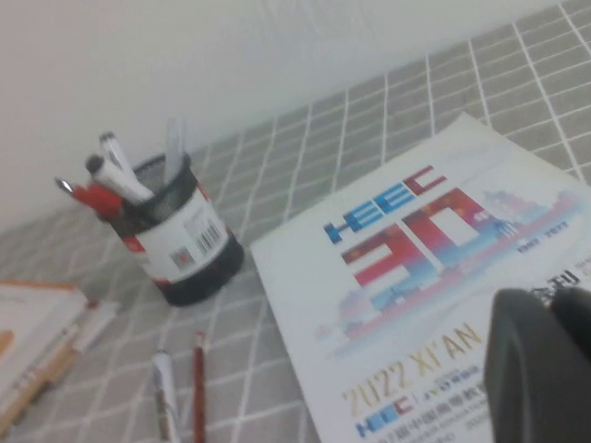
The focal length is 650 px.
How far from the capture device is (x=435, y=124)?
1.999ft

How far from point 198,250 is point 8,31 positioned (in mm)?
456

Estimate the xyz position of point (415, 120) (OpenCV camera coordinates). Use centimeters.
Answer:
(11.7, -9.9, 63.5)

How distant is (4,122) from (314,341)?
0.647 m

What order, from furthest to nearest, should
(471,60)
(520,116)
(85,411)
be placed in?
(471,60) > (520,116) > (85,411)

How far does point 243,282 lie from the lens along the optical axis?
21.30 inches

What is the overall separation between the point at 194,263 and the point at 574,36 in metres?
0.413

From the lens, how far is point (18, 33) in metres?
0.800

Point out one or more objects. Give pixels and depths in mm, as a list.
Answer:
- HEEC catalogue (416, 268): 415 mm

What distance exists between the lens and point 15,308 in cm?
61.0

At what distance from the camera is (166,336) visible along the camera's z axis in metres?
0.533

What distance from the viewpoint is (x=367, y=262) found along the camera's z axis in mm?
447

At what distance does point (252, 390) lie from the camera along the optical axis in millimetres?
426

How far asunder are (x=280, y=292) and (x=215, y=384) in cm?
7.9

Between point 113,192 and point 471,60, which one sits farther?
point 471,60

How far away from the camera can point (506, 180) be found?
44.6 cm

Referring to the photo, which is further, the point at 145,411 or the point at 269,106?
the point at 269,106

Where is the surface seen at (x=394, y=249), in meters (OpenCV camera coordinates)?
(0.067, 0.019, 0.443)
